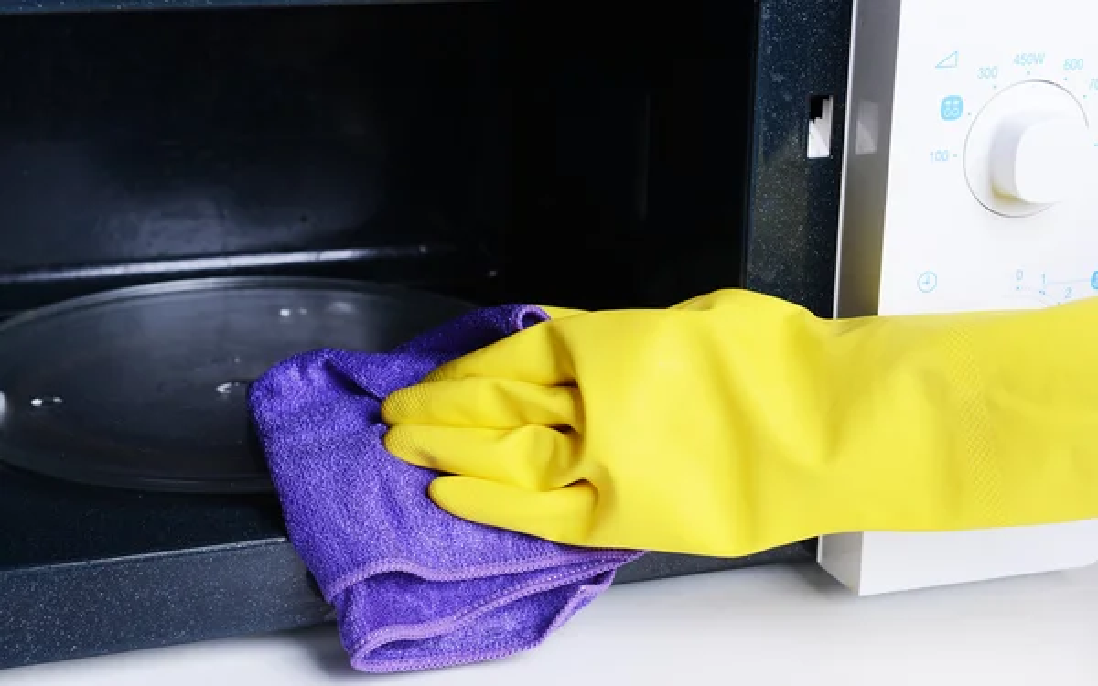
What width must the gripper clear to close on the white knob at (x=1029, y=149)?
around 0.054 metres
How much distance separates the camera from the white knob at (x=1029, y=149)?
around 0.876 metres
